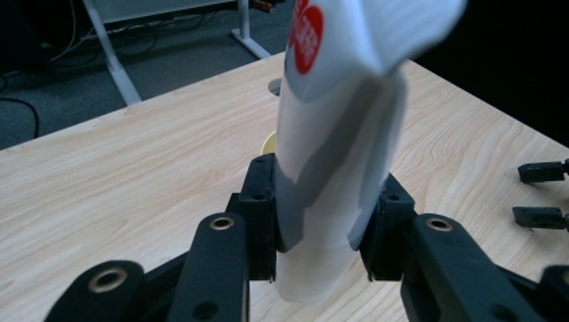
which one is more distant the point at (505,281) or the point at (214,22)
The farther one is the point at (214,22).
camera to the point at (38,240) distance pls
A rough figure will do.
28cm.
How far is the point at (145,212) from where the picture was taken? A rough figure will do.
That's 30cm.
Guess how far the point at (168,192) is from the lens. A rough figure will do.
It's roughly 32cm from the lens.
